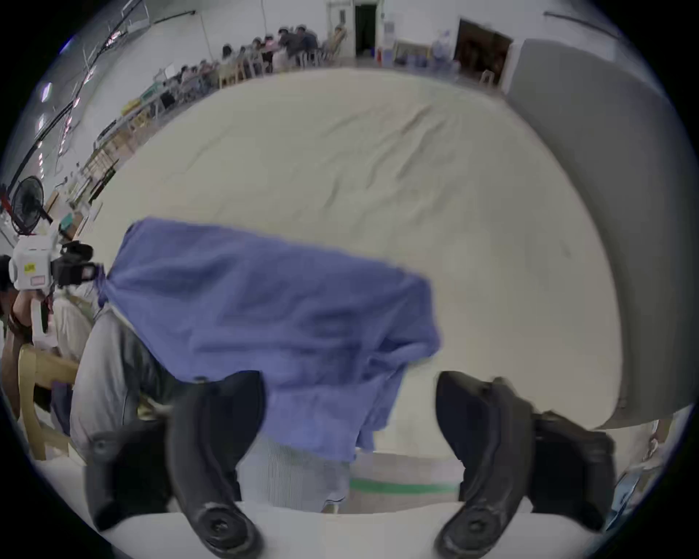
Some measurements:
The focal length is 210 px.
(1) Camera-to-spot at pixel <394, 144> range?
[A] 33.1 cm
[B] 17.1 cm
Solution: A
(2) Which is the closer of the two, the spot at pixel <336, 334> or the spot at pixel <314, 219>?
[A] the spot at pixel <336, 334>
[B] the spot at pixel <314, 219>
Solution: A
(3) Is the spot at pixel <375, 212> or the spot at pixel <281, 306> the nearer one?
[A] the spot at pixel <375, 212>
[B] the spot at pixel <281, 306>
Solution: B
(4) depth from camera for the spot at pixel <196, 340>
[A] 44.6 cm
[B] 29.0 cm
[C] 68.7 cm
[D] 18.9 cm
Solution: D
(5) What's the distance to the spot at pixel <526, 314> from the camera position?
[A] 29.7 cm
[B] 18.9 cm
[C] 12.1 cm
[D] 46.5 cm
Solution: B
